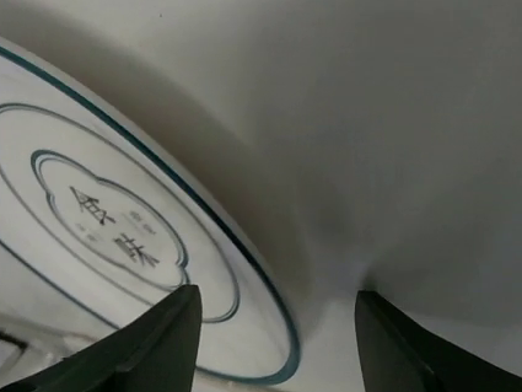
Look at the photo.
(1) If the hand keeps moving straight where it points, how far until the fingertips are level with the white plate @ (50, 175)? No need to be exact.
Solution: roughly 6 cm
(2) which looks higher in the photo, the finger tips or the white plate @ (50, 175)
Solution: the white plate @ (50, 175)
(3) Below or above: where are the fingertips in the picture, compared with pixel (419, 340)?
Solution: above
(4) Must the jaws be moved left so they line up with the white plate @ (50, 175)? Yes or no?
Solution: yes
